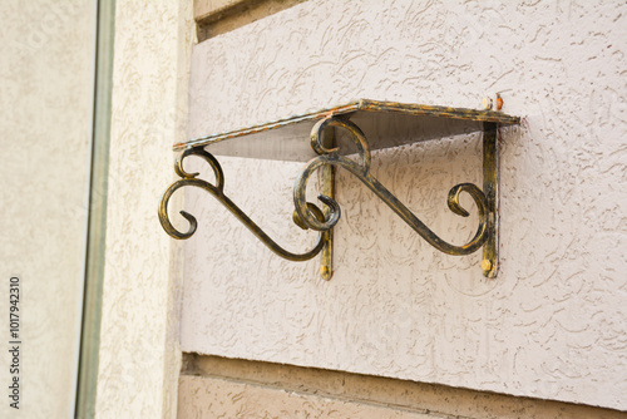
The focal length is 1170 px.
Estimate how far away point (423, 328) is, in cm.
144.4
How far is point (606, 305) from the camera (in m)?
1.256
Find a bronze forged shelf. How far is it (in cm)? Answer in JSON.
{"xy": [330, 154], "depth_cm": 128.6}
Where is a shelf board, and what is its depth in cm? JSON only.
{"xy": [363, 114], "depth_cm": 127.7}
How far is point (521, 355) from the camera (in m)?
1.329
